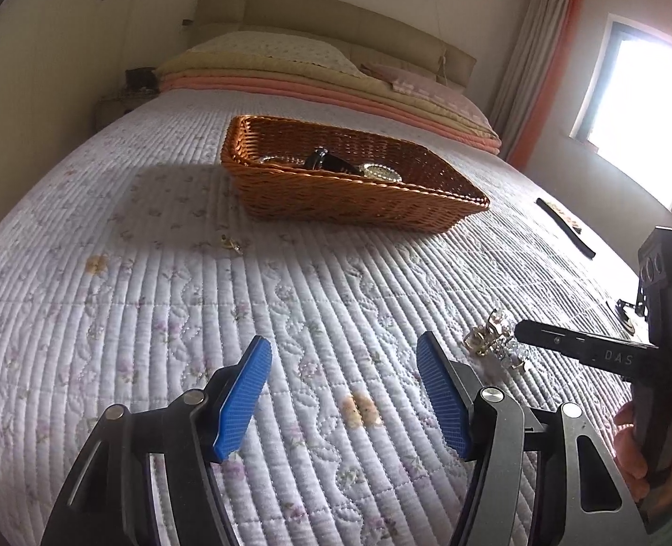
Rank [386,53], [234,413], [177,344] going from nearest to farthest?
[234,413], [177,344], [386,53]

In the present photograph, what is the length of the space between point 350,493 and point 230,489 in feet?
0.182

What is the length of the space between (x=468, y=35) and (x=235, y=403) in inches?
97.91

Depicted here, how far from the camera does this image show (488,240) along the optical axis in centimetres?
36.2

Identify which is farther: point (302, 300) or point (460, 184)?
point (460, 184)

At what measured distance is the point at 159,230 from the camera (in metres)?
0.209

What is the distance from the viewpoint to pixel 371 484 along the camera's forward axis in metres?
0.112

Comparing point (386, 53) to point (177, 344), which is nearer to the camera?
point (177, 344)

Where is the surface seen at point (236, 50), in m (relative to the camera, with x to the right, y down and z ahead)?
(-0.391, -0.849, 0.817)

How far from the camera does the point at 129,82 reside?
45.16 inches

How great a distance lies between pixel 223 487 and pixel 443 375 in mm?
106

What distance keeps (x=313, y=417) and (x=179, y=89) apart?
1156mm

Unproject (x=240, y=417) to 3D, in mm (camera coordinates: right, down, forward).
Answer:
(-31, 47, 82)

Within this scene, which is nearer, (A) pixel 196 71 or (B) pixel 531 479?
(B) pixel 531 479

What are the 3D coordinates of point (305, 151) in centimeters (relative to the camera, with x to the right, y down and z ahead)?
(-4.1, -15.9, 35.7)

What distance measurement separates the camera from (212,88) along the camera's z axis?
858 mm

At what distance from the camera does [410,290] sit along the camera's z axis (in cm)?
23.5

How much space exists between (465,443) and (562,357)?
241 mm

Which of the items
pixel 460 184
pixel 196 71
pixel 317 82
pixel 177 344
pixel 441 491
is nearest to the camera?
pixel 441 491

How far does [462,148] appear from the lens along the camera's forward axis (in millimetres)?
1104

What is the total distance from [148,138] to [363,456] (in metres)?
0.502

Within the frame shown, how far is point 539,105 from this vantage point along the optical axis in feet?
4.776

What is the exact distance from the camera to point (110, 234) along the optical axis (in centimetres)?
18.9
